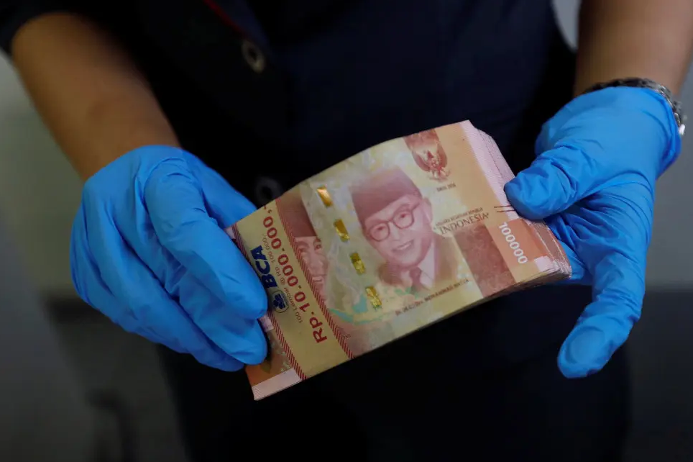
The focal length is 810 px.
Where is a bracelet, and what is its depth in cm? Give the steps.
Position in the image: (649, 86)
Edge pixels: (594, 84), (686, 116)
Span in the image = sqrt((686 - 594)^2 + (116 - 84)^2) = 97 px
True span ≈ 4.7 cm
Depth = focal length * true span / span in the image = 810 * 4.7 / 97 = 39.2 cm
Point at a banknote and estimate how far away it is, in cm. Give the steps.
Position in the image: (387, 251)
Edge pixels: (262, 317), (511, 177)
Span in the image = sqrt((511 - 262)^2 + (317 - 177)^2) = 286 px
True span ≈ 11.4 cm
Depth = focal length * true span / span in the image = 810 * 11.4 / 286 = 32.3 cm
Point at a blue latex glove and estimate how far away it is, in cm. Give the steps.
Position in the image: (602, 207)
Edge pixels: (591, 371), (607, 90)
Span in the image = sqrt((607 - 591)^2 + (371 - 90)^2) = 281 px
True span ≈ 12.2 cm
Depth = focal length * true span / span in the image = 810 * 12.2 / 281 = 35.2 cm
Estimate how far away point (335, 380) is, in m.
0.453
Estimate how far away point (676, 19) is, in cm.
40.6
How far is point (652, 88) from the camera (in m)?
0.384
